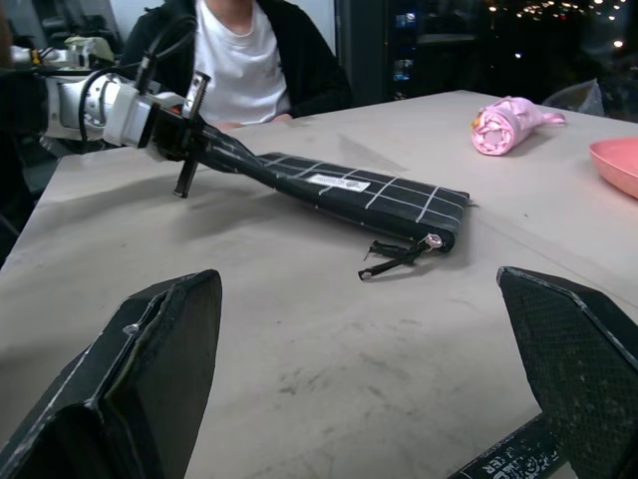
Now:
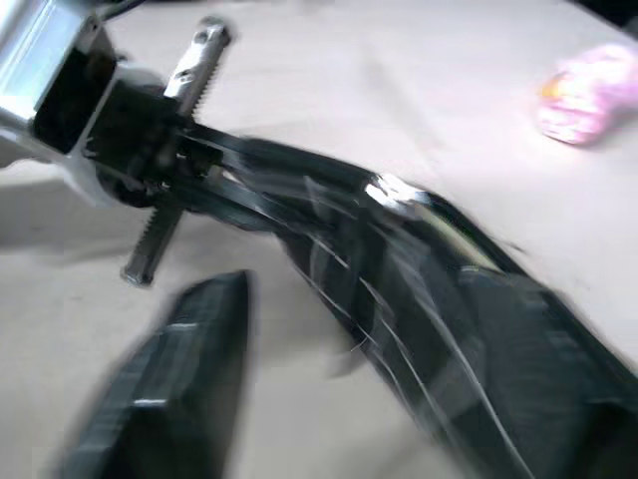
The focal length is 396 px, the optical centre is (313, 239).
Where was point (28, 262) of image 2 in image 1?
[122, 263]
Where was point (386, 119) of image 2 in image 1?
[358, 164]
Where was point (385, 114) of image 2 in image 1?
[356, 162]
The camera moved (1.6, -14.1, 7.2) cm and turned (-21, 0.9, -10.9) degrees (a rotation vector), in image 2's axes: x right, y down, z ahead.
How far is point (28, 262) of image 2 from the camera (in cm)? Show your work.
In image 1: (122, 263)
Lens distortion: small
Corrected for the turn = (122, 263) rotated by (21, -0.9, 10.9) degrees = (115, 73)
Shift in y = 73 - 262 = -189 px
Pixels from centre = 73 - 239 = -166 px
Depth = (focal length × move down - pixels from centre × move ahead) / shift = (396 × (-14.1) - (-166) × 7.2) / (-189) = (-5583.6 - (-1195.2)) / (-189) = -4388.4 / (-189) = 23.2 cm
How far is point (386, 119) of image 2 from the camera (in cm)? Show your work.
In image 1: (358, 164)
Lens distortion: small
Corrected for the turn = (358, 164) rotated by (21, -0.9, 10.9) degrees = (388, 7)
Shift in y = 7 - 119 = -112 px
Pixels from centre = 7 - 239 = -232 px
Depth = (focal length × move down - pixels from centre × move ahead) / shift = (396 × (-14.1) - (-232) × 7.2) / (-112) = (-5583.6 - (-1670.4)) / (-112) = -3913.2 / (-112) = 34.9 cm
